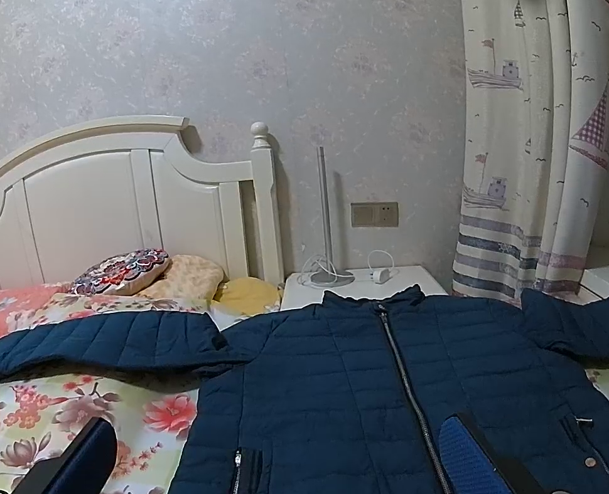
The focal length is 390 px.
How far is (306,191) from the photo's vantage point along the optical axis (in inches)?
55.25

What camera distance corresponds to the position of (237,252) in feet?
4.650

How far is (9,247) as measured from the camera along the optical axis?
142.6 cm

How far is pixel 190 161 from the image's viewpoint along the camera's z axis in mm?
1335

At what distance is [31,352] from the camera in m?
0.454

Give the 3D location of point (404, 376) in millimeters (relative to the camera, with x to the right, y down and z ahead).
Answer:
(131, 163, 471)

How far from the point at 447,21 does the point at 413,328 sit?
1.231m

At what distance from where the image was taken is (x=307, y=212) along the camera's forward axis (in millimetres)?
1422

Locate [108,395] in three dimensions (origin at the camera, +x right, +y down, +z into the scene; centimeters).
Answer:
(-25.6, 18.8, 43.5)

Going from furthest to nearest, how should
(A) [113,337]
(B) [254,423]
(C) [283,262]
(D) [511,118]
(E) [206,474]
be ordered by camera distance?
(C) [283,262]
(D) [511,118]
(A) [113,337]
(B) [254,423]
(E) [206,474]

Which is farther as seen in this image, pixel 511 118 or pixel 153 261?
pixel 153 261

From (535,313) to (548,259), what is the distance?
9.47 inches

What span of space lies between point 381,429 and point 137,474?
26.9 centimetres

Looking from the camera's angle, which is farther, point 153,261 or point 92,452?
point 153,261

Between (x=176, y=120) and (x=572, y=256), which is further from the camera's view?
(x=176, y=120)

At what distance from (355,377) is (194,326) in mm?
257

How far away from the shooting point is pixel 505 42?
95.7cm

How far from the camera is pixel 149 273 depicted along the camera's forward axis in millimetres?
1145

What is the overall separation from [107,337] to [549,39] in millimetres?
1121

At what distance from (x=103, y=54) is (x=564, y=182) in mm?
1579

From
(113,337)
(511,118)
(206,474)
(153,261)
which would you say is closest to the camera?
(206,474)

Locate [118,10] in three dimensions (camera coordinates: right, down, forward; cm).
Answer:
(-70.4, -99.3, 122.5)

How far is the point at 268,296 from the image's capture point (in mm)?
1253
